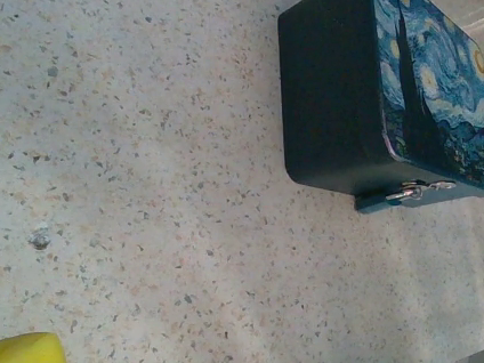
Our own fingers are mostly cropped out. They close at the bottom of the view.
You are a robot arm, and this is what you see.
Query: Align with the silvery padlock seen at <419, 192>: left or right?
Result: Right, I think.
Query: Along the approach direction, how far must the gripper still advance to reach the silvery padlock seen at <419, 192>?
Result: About 8.3 in.
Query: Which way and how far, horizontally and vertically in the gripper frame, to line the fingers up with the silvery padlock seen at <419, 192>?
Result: Go 3.7 in right and 2.6 in down.
